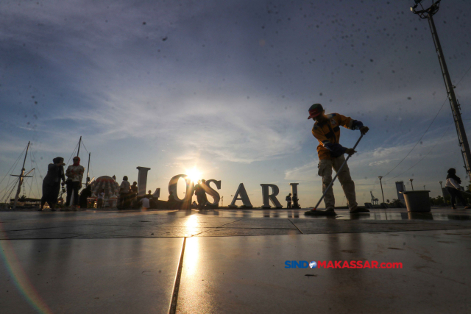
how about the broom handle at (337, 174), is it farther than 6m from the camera no
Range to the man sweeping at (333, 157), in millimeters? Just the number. 4532
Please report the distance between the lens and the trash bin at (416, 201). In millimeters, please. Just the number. 4906
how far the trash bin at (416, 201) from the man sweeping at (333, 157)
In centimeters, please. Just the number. 175.1
